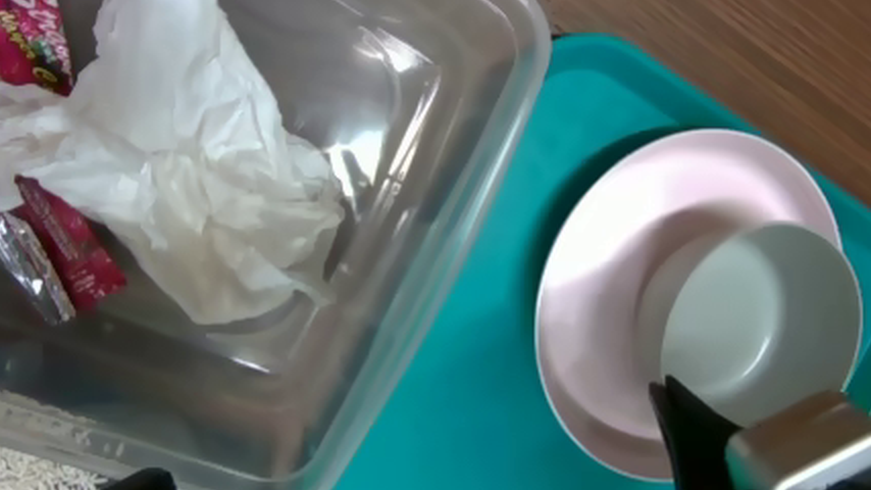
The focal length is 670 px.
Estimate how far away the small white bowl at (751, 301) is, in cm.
35.6
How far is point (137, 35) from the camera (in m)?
0.232
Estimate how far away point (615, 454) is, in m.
0.347
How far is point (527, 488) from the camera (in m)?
0.355
